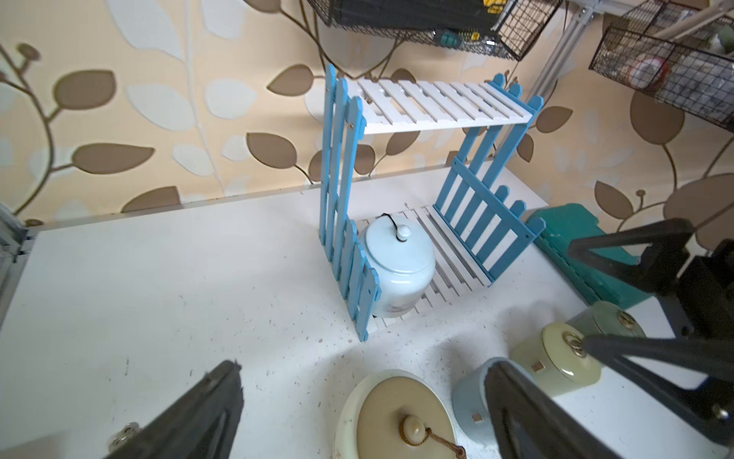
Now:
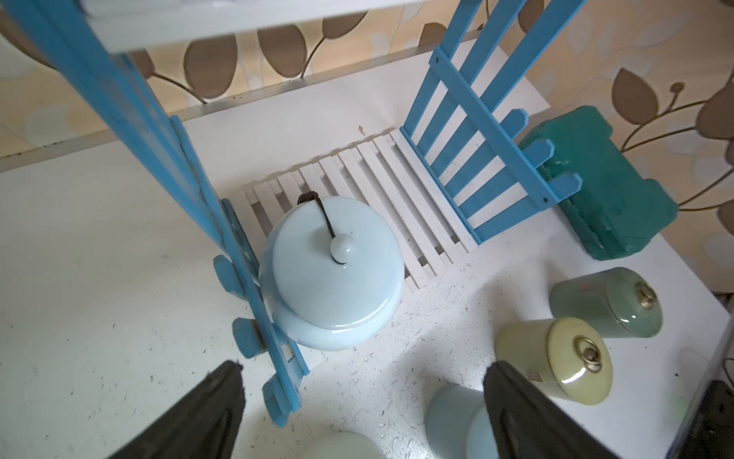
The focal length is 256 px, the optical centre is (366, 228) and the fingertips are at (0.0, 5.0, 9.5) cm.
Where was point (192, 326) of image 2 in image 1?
[296, 297]
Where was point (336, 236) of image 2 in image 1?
[398, 226]
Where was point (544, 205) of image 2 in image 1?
[527, 240]
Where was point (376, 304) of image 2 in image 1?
[420, 265]
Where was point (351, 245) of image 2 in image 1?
[407, 229]
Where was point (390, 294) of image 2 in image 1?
[427, 263]
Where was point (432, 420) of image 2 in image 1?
[457, 397]
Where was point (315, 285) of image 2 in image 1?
[388, 248]
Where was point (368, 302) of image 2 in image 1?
[415, 263]
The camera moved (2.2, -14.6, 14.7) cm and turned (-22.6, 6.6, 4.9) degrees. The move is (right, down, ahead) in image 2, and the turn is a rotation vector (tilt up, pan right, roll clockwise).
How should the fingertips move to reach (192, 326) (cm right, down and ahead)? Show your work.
Match in image 1: (296, 297)
Lens distortion: small
Corrected for the turn = (296, 297) rotated by (22.6, -6.6, -4.9) degrees = (268, 202)
Shift in y = 202 - 326 = -124 px
Pixels from centre = 202 - 228 = -26 px
Depth = (focal length * move down - pixels from centre * move ahead) / shift = (256 * (-14.6) - (-26) * 14.7) / (-124) = (-3737.6 - (-382.2)) / (-124) = -3355.4 / (-124) = 27.1 cm
Right of the camera: about -18.4 cm
Down from the camera: about 9.7 cm
Offset = (right, down, depth) - fingertips = (-18.4, 9.7, 27.1) - (0.0, 5.0, 9.5) = (-18.4, 4.7, 17.6) cm
Between the fingers? no
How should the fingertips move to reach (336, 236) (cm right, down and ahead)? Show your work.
Match in image 1: (398, 226)
Lens distortion: small
Corrected for the turn = (398, 226) rotated by (22.6, -6.6, -4.9) degrees = (365, 118)
Shift in y = 118 - 236 = -118 px
Pixels from centre = 118 - 228 = -110 px
Depth = (focal length * move down - pixels from centre * move ahead) / shift = (256 * (-14.6) - (-110) * 14.7) / (-118) = (-3737.6 - (-1617)) / (-118) = -2120.6 / (-118) = 18.0 cm
Right of the camera = (x - centre x) * depth / focal length = (336 - 366) * 18.0 / 256 = -2.1 cm
Down from the camera = (y - centre y) * depth / focal length = (236 - 228) * 18.0 / 256 = 0.6 cm
Offset = (right, down, depth) - fingertips = (-2.1, 0.6, 18.0) - (0.0, 5.0, 9.5) = (-2.1, -4.4, 8.5) cm
Between the fingers? no
